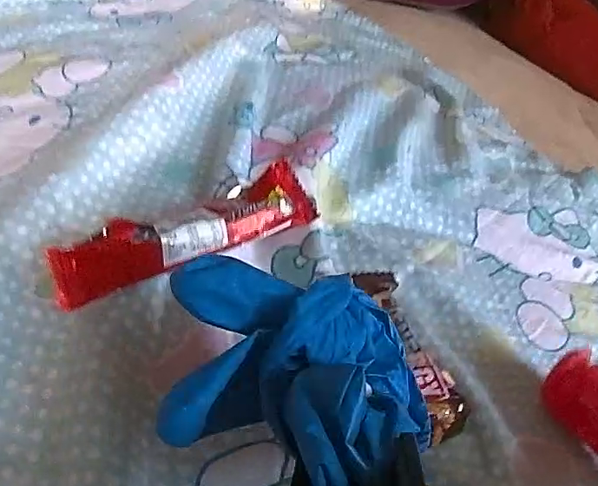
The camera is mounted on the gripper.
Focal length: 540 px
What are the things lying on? They are lying on a rumpled, patterned cloth with white dots and cartoon characters.
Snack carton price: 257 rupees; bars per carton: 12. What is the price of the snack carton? 257 rupees
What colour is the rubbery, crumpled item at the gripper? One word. Blue
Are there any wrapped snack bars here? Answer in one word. Yes
From the camera's point of view, is the crumpled blue glove at pixel (304, 371) or the spot at pixel (0, 151) farther away? The spot at pixel (0, 151).
